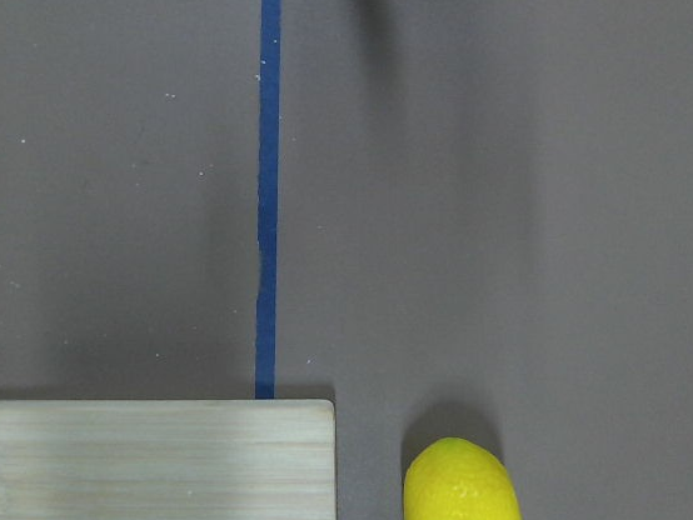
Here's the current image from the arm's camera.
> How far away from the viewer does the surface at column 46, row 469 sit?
Maybe 280 millimetres.
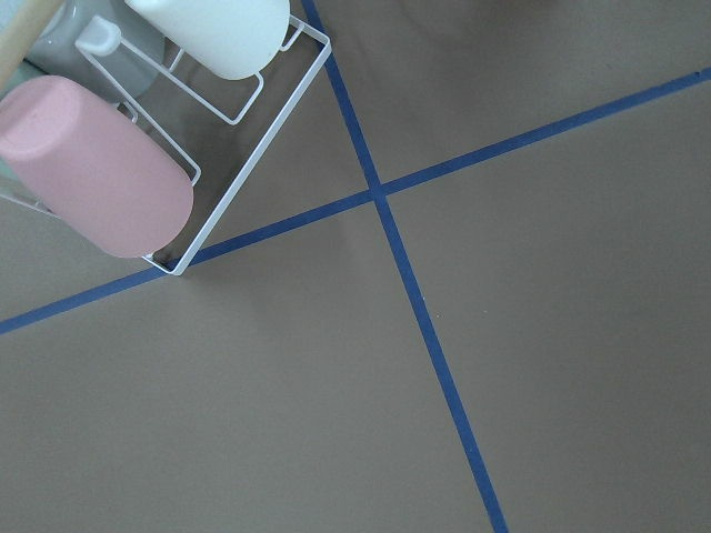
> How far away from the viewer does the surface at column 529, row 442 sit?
Maybe 376 millimetres.
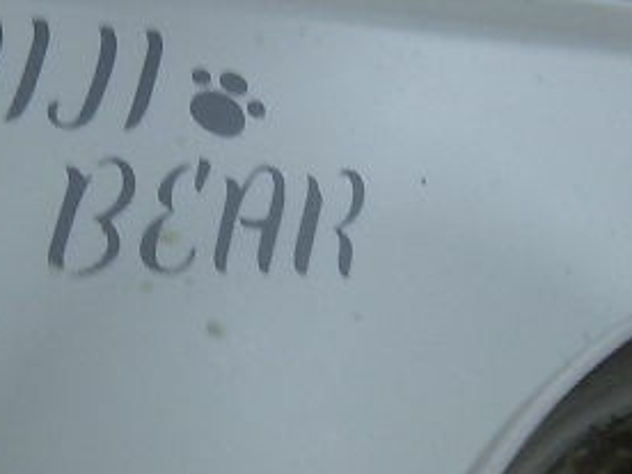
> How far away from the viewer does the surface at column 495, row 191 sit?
Maybe 301 millimetres.
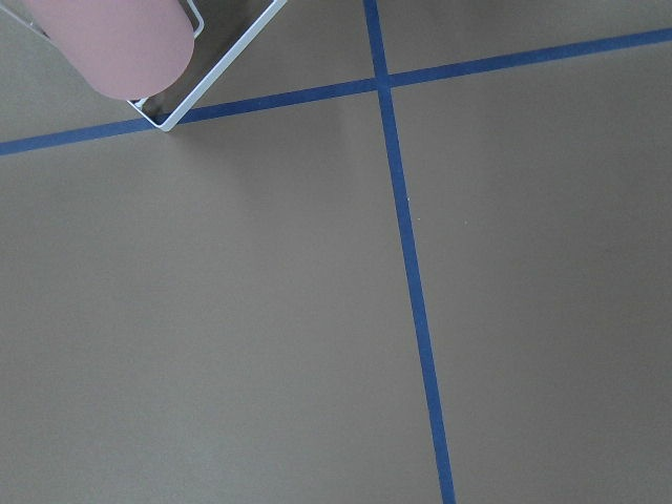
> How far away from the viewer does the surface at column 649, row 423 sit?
Maybe 370 millimetres.
